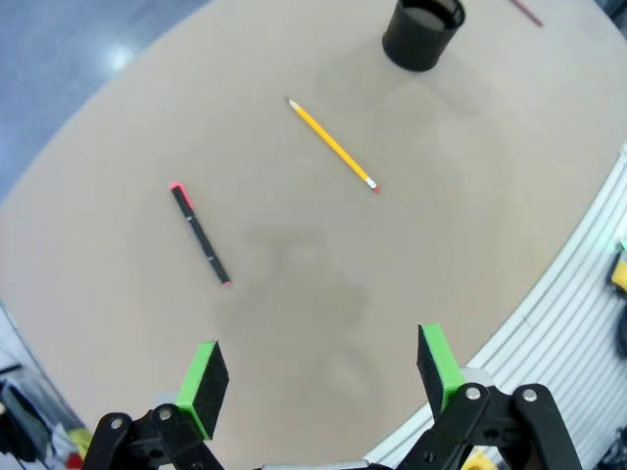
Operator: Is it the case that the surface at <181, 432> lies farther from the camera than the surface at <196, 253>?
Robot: No
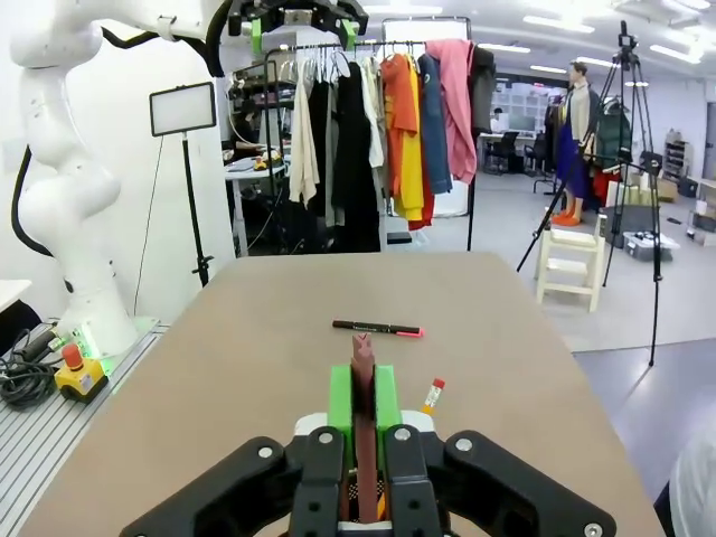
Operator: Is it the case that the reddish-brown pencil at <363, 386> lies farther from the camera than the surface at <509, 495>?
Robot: Yes
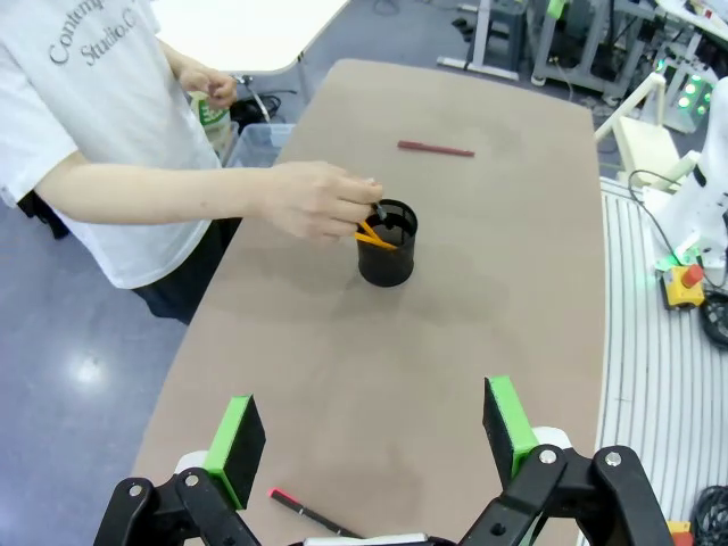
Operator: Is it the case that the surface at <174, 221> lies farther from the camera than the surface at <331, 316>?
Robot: No
